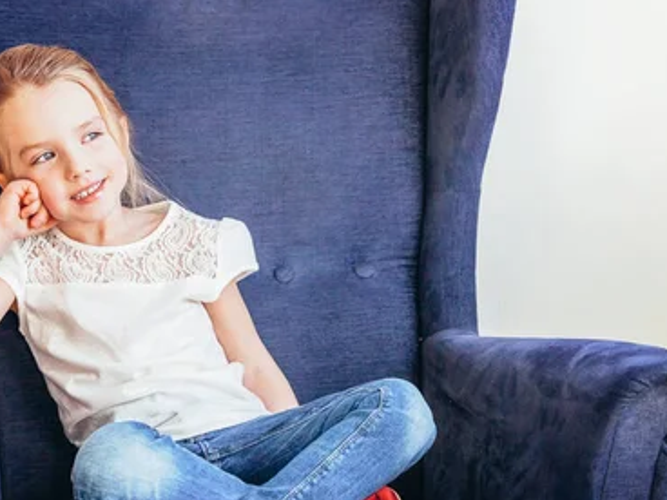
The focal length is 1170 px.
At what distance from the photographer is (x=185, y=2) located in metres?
1.74

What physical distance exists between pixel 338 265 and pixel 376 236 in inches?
2.9

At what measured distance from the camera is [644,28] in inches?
77.9

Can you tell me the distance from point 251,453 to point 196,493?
0.16m

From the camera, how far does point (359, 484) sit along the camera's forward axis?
1.42 meters

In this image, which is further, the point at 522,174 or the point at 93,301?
the point at 522,174

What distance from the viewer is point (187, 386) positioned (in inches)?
62.1

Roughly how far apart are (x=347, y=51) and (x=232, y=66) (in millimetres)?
176

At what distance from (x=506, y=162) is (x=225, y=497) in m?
0.88

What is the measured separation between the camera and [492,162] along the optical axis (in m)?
2.03

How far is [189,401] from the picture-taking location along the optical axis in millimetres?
1567

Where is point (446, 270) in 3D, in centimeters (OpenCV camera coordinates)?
(17, 3, 176)

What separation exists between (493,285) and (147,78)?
727 mm

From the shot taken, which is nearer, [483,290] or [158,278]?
[158,278]

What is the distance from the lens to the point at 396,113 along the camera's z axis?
1.79m

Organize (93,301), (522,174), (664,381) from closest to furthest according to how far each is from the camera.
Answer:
(664,381), (93,301), (522,174)

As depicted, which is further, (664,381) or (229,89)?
(229,89)

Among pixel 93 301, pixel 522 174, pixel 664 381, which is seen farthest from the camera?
pixel 522 174

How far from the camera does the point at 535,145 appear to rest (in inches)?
79.4

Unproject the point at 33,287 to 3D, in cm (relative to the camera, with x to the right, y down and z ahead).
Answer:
(-41, 5, 158)

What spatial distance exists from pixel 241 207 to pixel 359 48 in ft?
1.00

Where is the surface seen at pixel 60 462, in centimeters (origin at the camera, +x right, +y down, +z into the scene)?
(-39, 30, 164)

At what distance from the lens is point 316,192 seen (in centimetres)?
175
